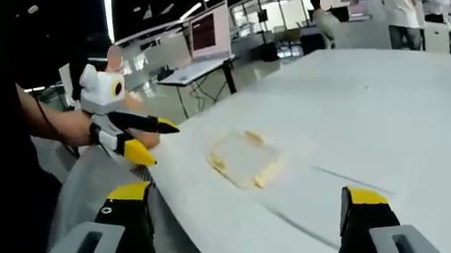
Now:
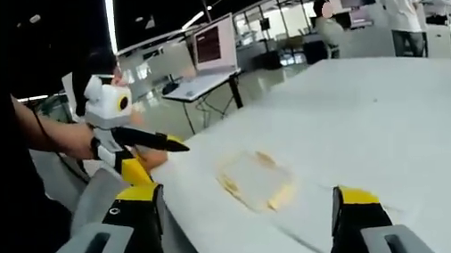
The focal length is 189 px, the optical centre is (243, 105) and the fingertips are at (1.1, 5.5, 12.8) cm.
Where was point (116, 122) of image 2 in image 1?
[111, 107]
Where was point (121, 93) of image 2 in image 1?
[115, 80]
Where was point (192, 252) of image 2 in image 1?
[183, 237]
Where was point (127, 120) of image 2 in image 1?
[121, 105]
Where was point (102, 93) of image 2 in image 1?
[98, 80]
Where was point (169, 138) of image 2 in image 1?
[160, 121]
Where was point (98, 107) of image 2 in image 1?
[94, 94]
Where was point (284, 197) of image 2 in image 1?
[270, 174]
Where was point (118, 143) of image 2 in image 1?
[118, 127]
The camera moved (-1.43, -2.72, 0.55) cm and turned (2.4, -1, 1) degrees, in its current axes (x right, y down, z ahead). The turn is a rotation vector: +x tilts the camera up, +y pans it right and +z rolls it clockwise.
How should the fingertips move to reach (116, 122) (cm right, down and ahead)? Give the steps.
Match in image 1: (111, 107)
Lens distortion: too large to triangulate
Estimated depth ~ 25.3 cm
Right of the camera ~ -20.4 cm
Down from the camera ~ 2.8 cm
From the fingertips = (right, down, depth) - fingertips = (-20.4, 2.8, 25.3) - (1.1, 5.5, 12.8) = (-21.5, -2.7, 12.5) cm
Would closing now pinch that exact spot? no
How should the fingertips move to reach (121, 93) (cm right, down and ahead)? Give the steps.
Match in image 1: (115, 80)
Lens distortion: too large to triangulate
Estimated depth ~ 25.6 cm
Right of the camera ~ -19.4 cm
Down from the camera ~ -1.8 cm
From the fingertips = (right, down, depth) - fingertips = (-19.4, -1.8, 25.6) - (1.1, 5.5, 12.8) = (-20.5, -7.3, 12.8) cm
Would closing now pinch that exact spot? no
